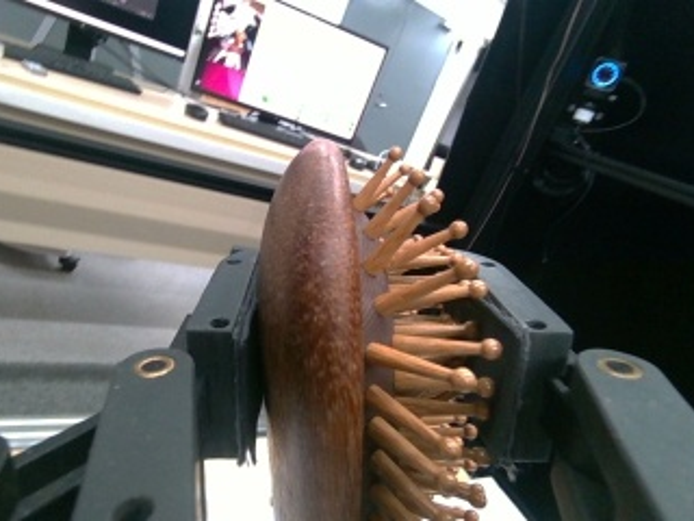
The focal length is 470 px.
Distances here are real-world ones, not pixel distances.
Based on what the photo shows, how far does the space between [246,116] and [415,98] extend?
142.03 inches

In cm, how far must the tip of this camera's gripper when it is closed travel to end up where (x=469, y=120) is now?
128.4

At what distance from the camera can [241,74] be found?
151.5cm

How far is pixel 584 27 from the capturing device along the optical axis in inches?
47.40

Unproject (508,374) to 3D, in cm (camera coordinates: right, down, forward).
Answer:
(2.8, 2.0, 8.5)

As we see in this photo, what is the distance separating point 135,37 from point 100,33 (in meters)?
0.099

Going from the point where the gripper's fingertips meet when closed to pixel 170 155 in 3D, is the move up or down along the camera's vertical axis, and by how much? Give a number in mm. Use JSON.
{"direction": "up", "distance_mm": 277}

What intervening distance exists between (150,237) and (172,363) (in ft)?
4.436

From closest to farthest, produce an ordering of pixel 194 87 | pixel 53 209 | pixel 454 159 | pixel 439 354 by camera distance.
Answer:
pixel 439 354 < pixel 53 209 < pixel 454 159 < pixel 194 87

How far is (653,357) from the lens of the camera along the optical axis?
1.191 m

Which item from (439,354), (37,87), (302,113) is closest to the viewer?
(439,354)

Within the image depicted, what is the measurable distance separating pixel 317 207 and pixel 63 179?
4.197 feet

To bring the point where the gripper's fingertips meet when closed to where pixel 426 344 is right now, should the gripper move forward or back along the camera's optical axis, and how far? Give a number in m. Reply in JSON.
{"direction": "back", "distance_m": 0.020}

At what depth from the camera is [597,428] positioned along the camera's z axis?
0.221 ft

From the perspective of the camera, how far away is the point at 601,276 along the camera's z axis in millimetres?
1306

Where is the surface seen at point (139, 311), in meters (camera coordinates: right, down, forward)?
(-0.746, 0.183, 1.628)

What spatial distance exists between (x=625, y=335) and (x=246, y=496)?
1.155 meters

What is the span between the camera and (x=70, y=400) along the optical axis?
118.3 cm

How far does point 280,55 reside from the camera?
153.7 cm

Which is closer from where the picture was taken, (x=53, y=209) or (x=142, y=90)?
(x=53, y=209)

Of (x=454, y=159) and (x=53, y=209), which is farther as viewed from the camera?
(x=454, y=159)

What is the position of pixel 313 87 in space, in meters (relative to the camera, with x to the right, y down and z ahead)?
(-0.120, -0.603, 1.633)

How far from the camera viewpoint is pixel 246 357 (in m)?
0.080

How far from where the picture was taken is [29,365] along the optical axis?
1.219 metres

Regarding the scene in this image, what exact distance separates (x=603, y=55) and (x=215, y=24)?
110.1 centimetres

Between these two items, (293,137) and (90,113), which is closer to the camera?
(90,113)

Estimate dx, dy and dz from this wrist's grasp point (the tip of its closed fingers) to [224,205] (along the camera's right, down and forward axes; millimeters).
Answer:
(-362, -169, 1240)
